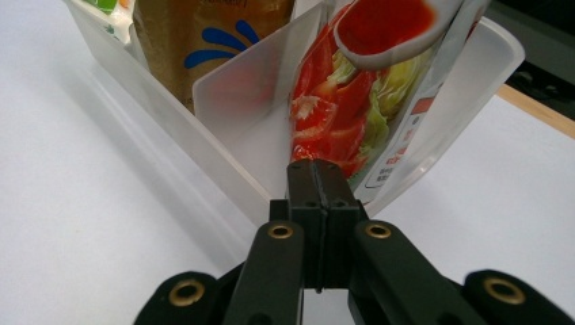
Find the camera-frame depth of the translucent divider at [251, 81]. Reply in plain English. It's roughly 6.4 inches from the lens.
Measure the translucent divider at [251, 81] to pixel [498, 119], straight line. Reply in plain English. About 9.0 inches apart.
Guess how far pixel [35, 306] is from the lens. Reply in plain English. I'd estimate 4.8 inches.
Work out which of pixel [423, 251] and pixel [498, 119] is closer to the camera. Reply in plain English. Pixel [423, 251], by the look of it.
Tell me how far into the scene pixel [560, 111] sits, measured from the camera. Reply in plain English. 59.9 inches, roughly.
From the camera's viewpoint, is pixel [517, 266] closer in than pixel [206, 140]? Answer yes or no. no
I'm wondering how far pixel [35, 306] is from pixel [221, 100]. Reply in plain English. I'd say 4.7 inches.
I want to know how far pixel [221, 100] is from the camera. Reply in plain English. Roughly 5.9 inches from the viewpoint.
